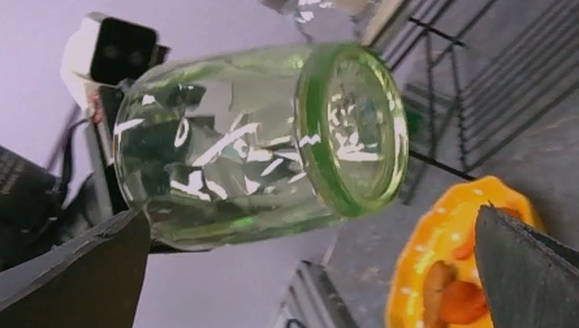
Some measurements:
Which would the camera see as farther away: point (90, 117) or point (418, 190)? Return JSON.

{"result": "point (418, 190)"}

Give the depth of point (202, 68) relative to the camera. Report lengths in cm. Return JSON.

{"result_cm": 21.4}

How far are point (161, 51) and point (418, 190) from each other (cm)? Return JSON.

{"result_cm": 34.1}

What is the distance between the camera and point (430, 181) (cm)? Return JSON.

{"result_cm": 59.7}

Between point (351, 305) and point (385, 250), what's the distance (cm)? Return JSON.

{"result_cm": 8.4}

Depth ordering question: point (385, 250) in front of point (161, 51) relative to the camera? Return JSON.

{"result": false}

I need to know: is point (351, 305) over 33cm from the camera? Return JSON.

{"result": true}

